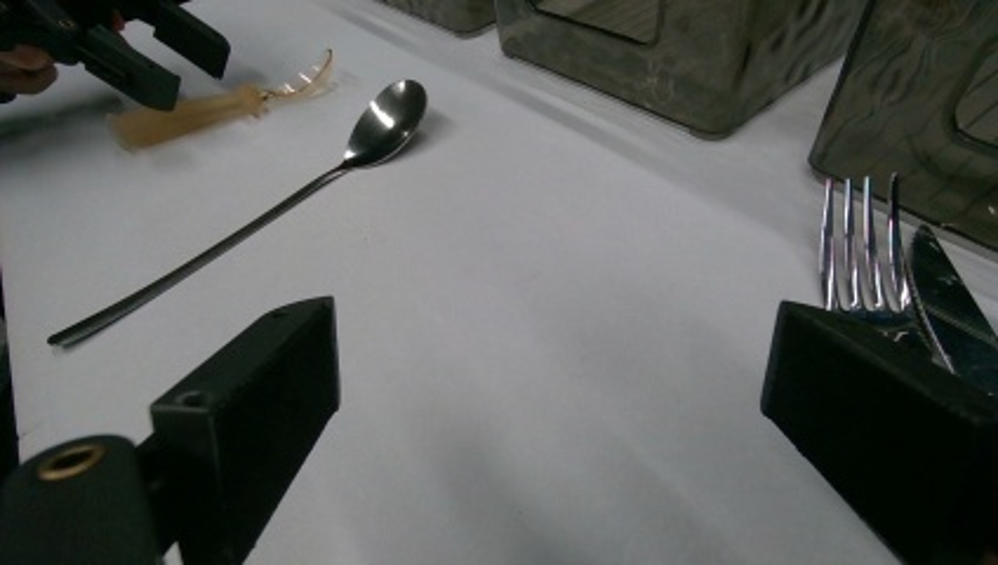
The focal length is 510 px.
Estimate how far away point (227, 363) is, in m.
0.066
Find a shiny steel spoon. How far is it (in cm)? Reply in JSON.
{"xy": [389, 121], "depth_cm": 23.8}
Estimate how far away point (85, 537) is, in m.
0.044
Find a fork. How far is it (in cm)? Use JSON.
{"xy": [865, 288], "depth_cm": 15.3}
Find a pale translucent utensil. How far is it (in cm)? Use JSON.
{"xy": [144, 128], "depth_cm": 28.1}
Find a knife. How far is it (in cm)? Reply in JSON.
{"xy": [961, 333], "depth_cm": 13.6}
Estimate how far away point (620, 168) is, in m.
0.210
